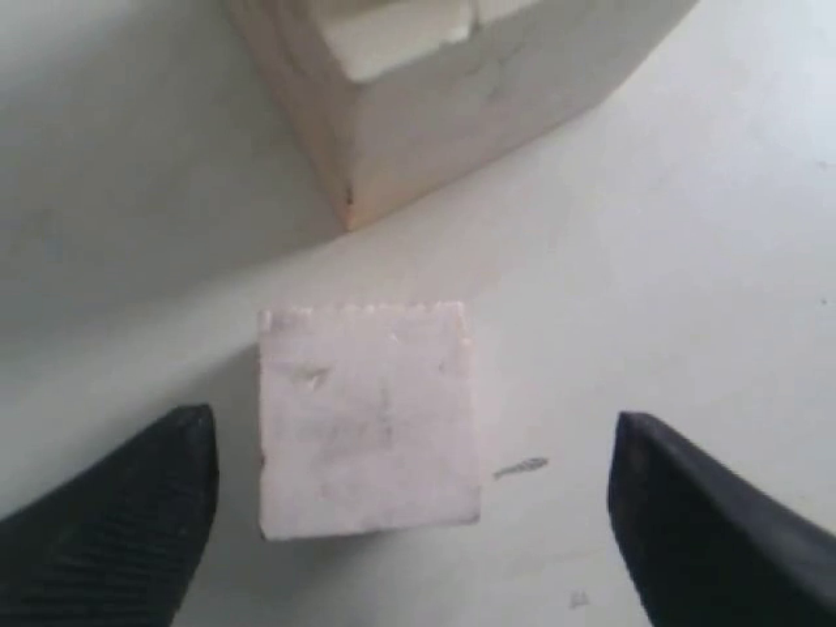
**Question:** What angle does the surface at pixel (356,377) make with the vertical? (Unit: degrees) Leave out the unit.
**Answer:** 87

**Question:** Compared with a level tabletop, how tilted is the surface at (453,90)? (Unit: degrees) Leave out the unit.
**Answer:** 88

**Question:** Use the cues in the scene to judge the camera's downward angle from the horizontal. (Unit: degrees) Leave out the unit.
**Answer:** 81

